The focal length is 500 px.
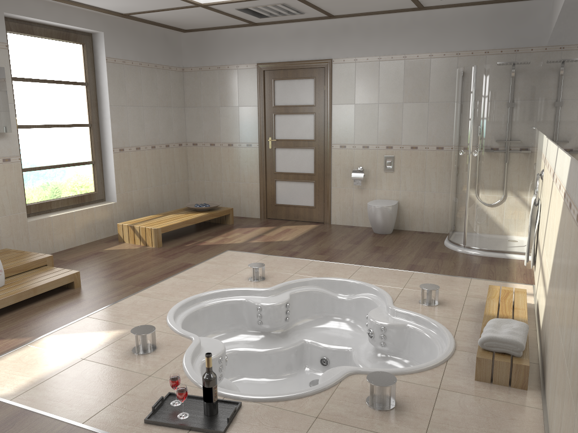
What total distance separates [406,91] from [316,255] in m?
2.35

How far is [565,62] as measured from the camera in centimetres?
185

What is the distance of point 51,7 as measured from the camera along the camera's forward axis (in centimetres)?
517

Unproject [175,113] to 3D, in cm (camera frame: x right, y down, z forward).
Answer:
(-162, -148, 716)

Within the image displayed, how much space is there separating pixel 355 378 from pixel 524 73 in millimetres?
3492

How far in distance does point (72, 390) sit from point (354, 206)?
4501 millimetres

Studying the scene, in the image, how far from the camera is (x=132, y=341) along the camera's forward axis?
3.24 metres

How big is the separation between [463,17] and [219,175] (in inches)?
149

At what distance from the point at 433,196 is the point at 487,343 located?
3.56 m

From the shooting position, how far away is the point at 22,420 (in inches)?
94.6

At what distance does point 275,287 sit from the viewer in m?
4.19

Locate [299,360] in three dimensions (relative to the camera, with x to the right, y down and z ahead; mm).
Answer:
(86, 1183, 4105)

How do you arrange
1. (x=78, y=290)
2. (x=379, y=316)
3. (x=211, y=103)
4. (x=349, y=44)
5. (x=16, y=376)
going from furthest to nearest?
(x=211, y=103), (x=349, y=44), (x=78, y=290), (x=379, y=316), (x=16, y=376)

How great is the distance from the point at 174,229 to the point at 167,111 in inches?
80.6

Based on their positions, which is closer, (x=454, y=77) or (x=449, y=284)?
(x=449, y=284)

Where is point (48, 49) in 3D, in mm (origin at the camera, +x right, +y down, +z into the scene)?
(-2590, -1801, 5386)

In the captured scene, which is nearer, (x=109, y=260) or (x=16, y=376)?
(x=16, y=376)

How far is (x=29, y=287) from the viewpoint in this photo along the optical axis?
3.89m

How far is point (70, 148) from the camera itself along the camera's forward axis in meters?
5.75

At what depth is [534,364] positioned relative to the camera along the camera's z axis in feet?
9.49

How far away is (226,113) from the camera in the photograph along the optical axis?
7078 millimetres

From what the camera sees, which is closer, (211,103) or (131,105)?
(131,105)

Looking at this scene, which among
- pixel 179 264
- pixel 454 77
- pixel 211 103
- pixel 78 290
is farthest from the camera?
pixel 211 103
